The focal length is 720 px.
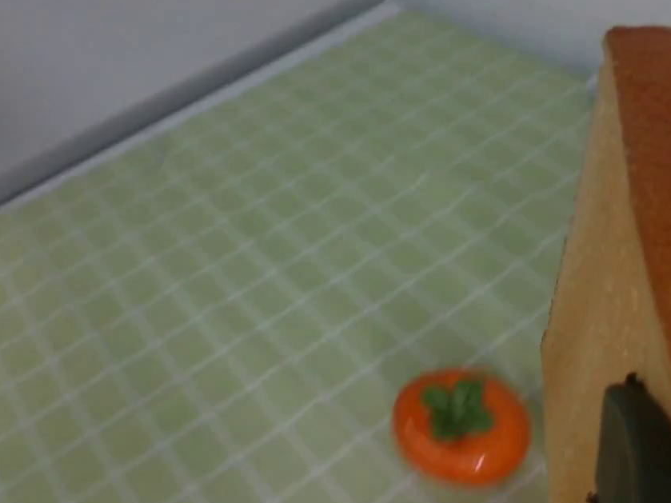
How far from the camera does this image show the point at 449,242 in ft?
2.044

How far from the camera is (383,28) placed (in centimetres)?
89.9

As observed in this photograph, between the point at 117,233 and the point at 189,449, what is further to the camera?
the point at 117,233

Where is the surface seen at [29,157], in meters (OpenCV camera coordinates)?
(-0.353, -0.110, 0.883)

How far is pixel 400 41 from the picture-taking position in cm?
87.1

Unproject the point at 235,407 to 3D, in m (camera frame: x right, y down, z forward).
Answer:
(-0.076, 0.120, 0.564)

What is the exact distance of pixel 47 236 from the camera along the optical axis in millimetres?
774

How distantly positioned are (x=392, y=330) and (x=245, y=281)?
154 millimetres

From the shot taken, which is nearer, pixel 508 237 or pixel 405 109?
pixel 508 237

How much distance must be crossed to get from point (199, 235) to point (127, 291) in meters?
0.084

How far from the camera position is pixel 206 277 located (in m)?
0.671

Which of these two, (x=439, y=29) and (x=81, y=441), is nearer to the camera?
(x=81, y=441)

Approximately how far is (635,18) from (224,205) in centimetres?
45.2

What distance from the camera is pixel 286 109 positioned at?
32.75 inches

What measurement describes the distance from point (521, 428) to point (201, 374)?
26.8cm

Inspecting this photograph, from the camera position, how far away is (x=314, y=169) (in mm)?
741

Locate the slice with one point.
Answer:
[669, 239]

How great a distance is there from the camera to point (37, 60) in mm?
1043
